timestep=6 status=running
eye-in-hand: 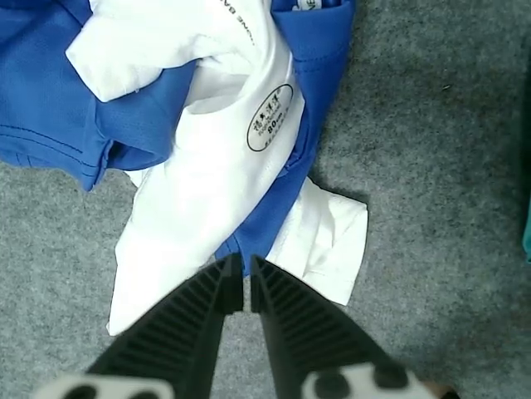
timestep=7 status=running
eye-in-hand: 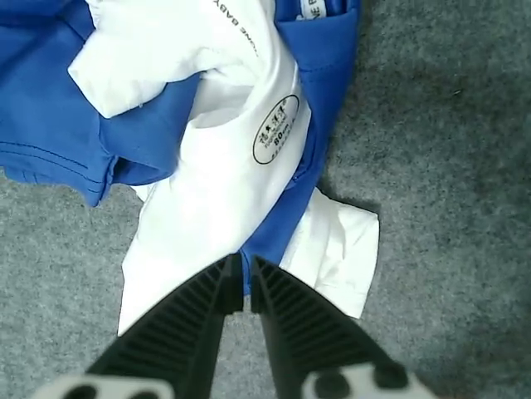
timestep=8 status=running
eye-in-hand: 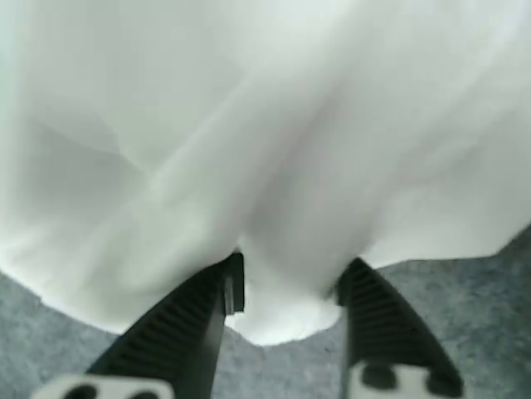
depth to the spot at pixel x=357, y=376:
8.4 cm
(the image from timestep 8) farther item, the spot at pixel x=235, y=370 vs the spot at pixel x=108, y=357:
the spot at pixel x=235, y=370
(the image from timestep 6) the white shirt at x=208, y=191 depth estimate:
17.4 cm
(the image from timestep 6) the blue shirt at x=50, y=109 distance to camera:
21.4 cm
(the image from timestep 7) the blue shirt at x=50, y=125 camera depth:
21.3 cm
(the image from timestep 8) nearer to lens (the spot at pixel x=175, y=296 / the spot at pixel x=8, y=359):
the spot at pixel x=175, y=296
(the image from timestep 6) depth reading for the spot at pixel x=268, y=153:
17.4 cm
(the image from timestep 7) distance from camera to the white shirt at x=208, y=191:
16.8 cm
